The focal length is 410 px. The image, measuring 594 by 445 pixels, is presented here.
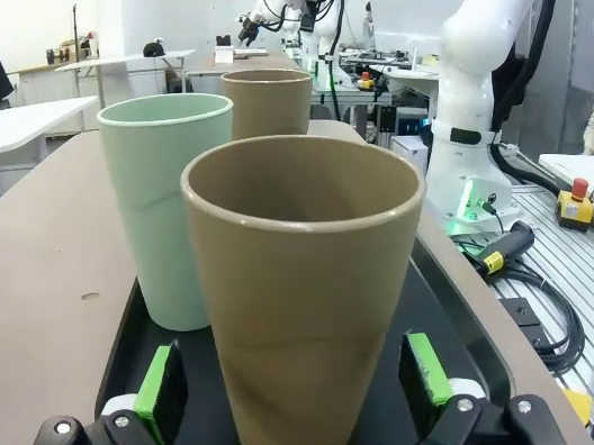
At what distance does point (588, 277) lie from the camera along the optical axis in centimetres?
58.5

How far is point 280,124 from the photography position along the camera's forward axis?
345 mm

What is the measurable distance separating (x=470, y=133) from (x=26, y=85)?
14.221ft

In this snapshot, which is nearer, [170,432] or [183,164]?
[170,432]

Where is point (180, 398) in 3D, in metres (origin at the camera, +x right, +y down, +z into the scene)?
(-0.037, 0.058, 0.121)

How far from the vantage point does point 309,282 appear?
0.379 ft

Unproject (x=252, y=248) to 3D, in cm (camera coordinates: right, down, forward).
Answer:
(-1.2, 0.7, 11.2)

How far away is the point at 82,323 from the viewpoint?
0.288m

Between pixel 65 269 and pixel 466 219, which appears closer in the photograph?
pixel 65 269

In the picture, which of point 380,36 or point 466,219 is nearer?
point 466,219

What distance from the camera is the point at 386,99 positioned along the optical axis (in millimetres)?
2105

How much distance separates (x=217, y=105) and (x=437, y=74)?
2123 mm

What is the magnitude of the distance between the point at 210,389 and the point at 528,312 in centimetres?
45.7

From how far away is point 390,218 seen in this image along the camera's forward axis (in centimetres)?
11.4

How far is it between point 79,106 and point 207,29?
4.275m

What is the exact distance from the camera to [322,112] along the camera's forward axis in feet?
7.021

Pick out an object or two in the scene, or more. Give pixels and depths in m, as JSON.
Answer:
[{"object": "mint cup", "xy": [165, 225], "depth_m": 0.234}]

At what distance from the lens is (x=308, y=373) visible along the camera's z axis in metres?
0.140
